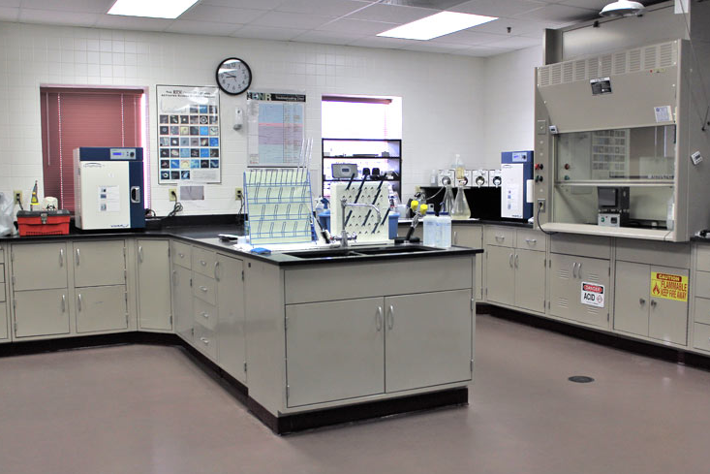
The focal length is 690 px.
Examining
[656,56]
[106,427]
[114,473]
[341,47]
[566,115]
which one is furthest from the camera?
[341,47]

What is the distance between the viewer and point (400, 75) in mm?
7419

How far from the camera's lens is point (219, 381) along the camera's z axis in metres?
4.58

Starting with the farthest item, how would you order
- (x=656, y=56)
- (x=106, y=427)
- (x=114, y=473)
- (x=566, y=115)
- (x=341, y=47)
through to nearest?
1. (x=341, y=47)
2. (x=566, y=115)
3. (x=656, y=56)
4. (x=106, y=427)
5. (x=114, y=473)

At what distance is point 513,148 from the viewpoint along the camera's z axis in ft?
24.5

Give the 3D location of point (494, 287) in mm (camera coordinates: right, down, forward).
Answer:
(1311, 473, 6475)

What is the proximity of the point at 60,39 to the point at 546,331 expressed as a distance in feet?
16.1

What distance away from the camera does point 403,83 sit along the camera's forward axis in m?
7.44

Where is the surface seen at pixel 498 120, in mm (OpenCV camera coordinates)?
(1596, -1293, 7682)

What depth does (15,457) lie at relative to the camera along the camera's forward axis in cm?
334

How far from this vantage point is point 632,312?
512 centimetres

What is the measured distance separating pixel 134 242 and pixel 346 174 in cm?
224

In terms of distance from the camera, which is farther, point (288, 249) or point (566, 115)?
point (566, 115)

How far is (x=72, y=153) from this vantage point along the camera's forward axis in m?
6.30

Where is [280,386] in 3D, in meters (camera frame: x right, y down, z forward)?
(-0.38, 0.76, 3.51)

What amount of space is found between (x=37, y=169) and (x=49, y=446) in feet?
10.8

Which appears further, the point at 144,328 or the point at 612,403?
the point at 144,328

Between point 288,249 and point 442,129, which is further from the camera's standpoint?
point 442,129

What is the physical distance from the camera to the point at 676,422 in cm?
368

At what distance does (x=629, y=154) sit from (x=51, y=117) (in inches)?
194

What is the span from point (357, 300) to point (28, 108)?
155 inches

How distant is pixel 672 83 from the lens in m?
4.60

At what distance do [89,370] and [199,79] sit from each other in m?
2.95
